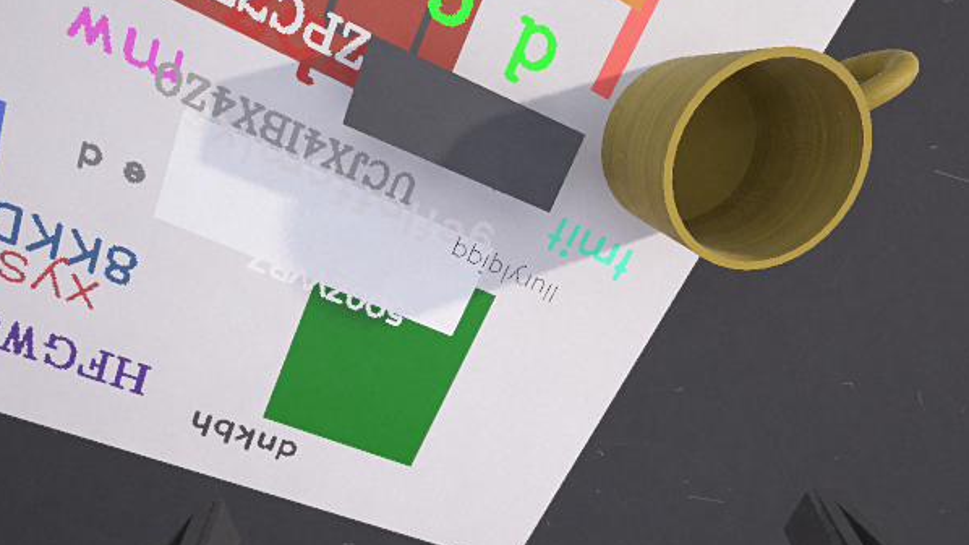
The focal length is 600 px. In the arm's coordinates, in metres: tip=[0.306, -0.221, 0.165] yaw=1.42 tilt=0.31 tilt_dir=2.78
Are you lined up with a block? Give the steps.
Block: pixel (461, 125)
Spot straight below the gripper: (458, 257)
Offset right in the image: about 0.000 m
Offset up in the image: about 0.061 m
Image right, in the arm's axes = (cos(yaw), sin(yaw)) = (cos(1.42), sin(1.42)) = (0.150, 0.989)
Image up, in the arm's axes = (-sin(yaw), cos(yaw)) = (-0.989, 0.150)
Move = offset right * image right + offset up * image up = 0.000 * (0.150, 0.989) + 0.061 * (-0.989, 0.150) = (-0.060, 0.009) m
Target = tip + move = (0.306, -0.221) + (-0.060, 0.009) = (0.246, -0.212) m
Length of the move = sqrt((-0.060)^2 + 0.009^2) = 0.061 m
Lined up (within 0.02 m)? 0.061 >= 0.02, so no
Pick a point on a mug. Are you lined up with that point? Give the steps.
Mug: pixel (749, 146)
Spot straight below the gripper: (458, 257)
Offset right in the image: about 0.133 m
Offset up in the image: about 0.050 m
Image right, in the arm's axes = (cos(yaw), sin(yaw)) = (cos(1.42), sin(1.42)) = (0.150, 0.989)
Image up, in the arm's axes = (-sin(yaw), cos(yaw)) = (-0.989, 0.150)
Move = offset right * image right + offset up * image up = 0.133 * (0.150, 0.989) + 0.050 * (-0.989, 0.150) = (-0.030, 0.139) m
Target = tip + move = (0.306, -0.221) + (-0.030, 0.139) = (0.276, -0.082) m
Length of the move = sqrt((-0.030)^2 + 0.139^2) = 0.142 m
Lined up (within 0.02 m)? 0.142 >= 0.02, so no
